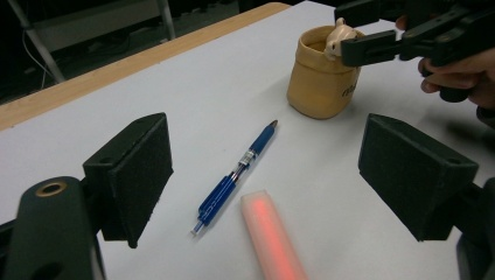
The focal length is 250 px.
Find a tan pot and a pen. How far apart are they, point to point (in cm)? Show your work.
Tan pot: at (323, 79), depth ≈ 26.0 cm
Pen: at (211, 204), depth ≈ 21.0 cm
Difference across the image ≈ 15.8 cm
Depth difference = 26.0 - 21.0 = 5.0 cm
Total distance = sqrt(difference across the image^2 + depth difference^2) = sqrt(15.8^2 + 5.0^2) = 16.6 cm
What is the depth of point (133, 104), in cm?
32.4
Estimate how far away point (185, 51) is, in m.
0.422
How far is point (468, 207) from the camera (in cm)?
6.7
